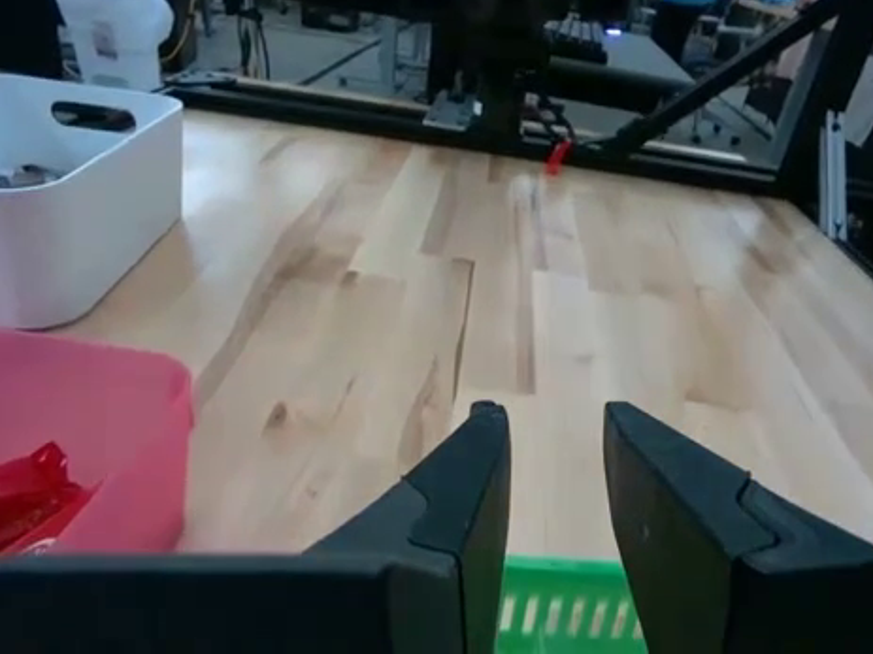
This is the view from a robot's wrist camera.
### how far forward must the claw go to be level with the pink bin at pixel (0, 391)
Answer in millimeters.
105 millimeters

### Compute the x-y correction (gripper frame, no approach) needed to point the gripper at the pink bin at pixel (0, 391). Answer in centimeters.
left: 20 centimeters and down: 5 centimeters

